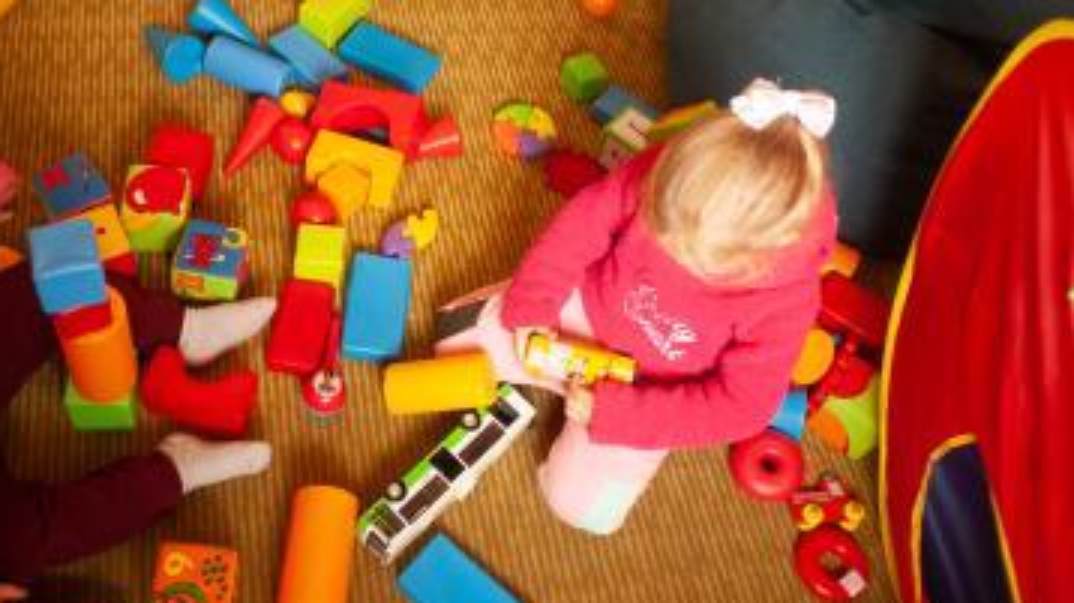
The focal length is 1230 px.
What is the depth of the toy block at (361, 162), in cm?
135.6
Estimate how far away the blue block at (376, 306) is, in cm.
127.1
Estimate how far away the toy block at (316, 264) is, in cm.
129.5
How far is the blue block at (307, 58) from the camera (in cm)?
145.8
